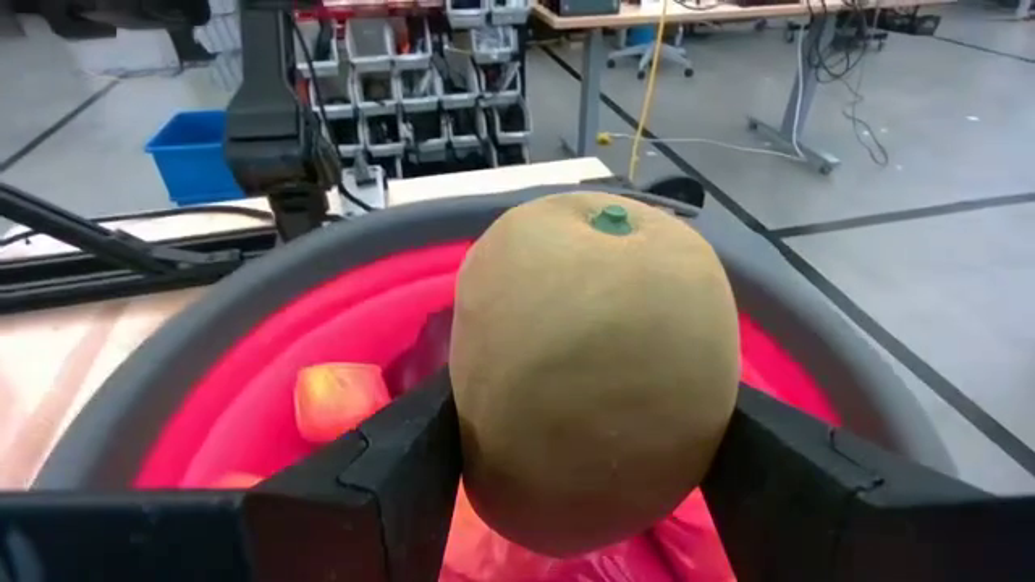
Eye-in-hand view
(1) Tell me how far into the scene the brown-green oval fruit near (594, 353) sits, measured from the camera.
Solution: ~7.4 centimeters
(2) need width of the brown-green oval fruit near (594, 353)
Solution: ~4.5 centimeters
